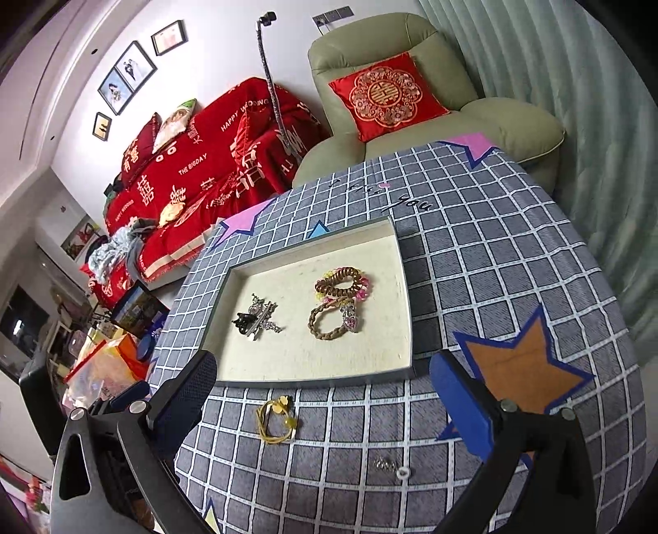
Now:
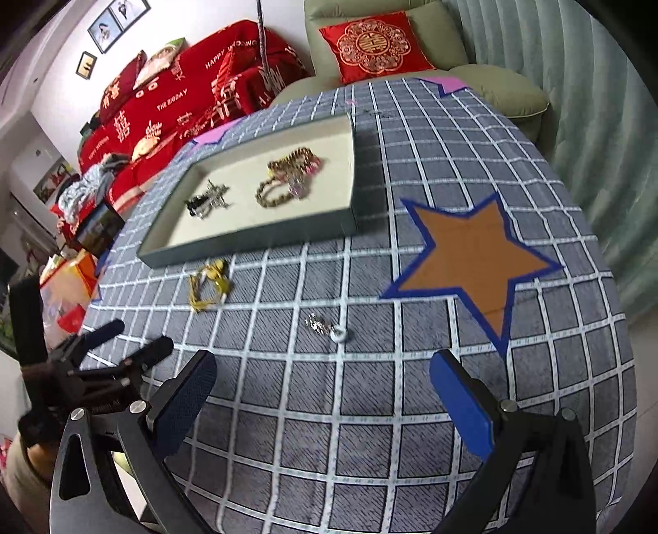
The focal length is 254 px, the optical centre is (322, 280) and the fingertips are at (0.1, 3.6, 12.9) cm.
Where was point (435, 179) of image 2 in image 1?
[483, 300]
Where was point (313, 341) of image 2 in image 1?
[381, 476]
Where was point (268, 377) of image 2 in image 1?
[344, 502]
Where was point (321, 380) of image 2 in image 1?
[389, 505]
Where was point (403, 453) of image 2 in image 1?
out of view
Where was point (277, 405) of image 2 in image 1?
[353, 522]
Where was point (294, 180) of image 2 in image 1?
[347, 312]
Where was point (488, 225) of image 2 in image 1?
[532, 351]
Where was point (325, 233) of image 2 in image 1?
[386, 379]
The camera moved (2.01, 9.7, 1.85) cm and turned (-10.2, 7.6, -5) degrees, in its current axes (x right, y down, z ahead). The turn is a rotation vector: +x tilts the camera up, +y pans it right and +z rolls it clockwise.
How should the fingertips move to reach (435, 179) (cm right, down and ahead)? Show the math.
Same point in image 1: (483, 300)
Lens distortion: too large to triangulate
Estimated depth ~ 23.0 cm
Right of the camera ~ 11.8 cm
Down from the camera ~ -10.6 cm
From the fingertips = (right, down, depth) - fingertips = (11.8, -10.6, 23.0) - (0.1, 3.6, 12.9) = (11.7, -14.2, 10.1) cm
If I closed now, would that point be between the fingertips? no
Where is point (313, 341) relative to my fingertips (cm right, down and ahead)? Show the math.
Same point in image 1: (381, 476)
Lens distortion: too large to triangulate
Estimated depth ~ 18.1 cm
Right of the camera = (x - centre x) * depth / focal length = (313 - 322) * 18.1 / 254 = -0.6 cm
Down from the camera = (y - centre y) * depth / focal length = (341 - 280) * 18.1 / 254 = 4.3 cm
From the fingertips = (right, down, depth) - fingertips = (-0.6, 4.3, 18.1) - (0.1, 3.6, 12.9) = (-0.7, 0.7, 5.2) cm
If I closed now, would that point be between the fingertips? no
